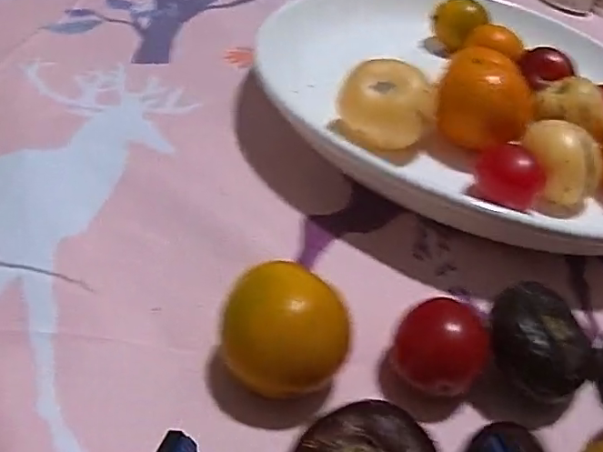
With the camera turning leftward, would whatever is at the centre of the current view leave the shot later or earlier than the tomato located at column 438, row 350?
later

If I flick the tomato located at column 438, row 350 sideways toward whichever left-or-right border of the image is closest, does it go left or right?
right

